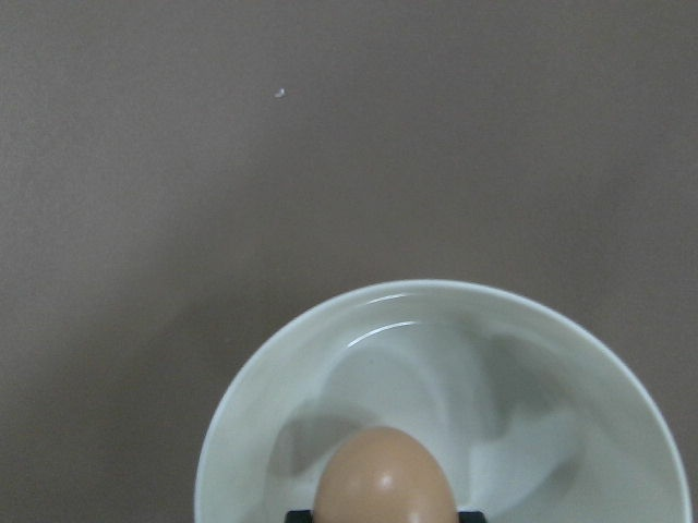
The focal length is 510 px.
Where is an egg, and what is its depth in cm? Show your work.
Pixel: (382, 478)
Edge pixels: (322, 475), (444, 475)
Apparent size = 444 − 322 = 122 px
Physical size ≈ 3.7 cm
Distance from the camera = focal length × physical size ÷ apparent size = 510 × 3.7 ÷ 122 = 15.5 cm
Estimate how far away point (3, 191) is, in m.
0.181
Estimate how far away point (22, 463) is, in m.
0.186
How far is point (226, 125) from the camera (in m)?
0.171
